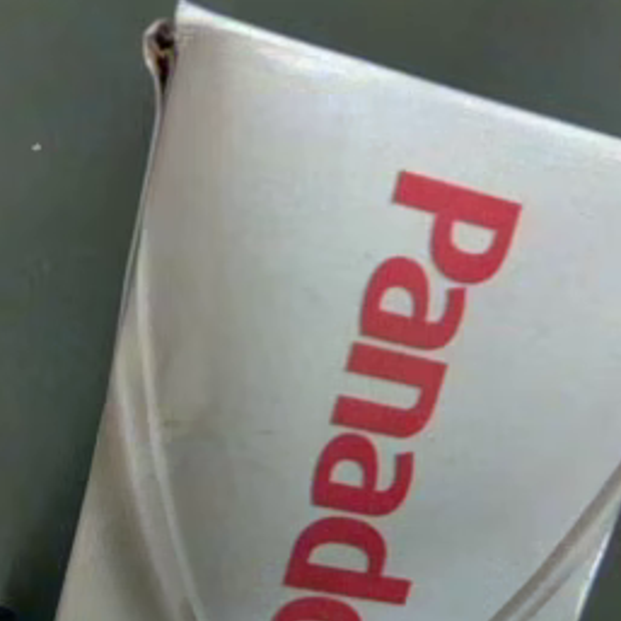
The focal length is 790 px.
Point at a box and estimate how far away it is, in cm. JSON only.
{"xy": [426, 257], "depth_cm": 6.5}
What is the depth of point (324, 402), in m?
0.067
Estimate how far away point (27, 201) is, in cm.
7.9
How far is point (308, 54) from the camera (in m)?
0.061
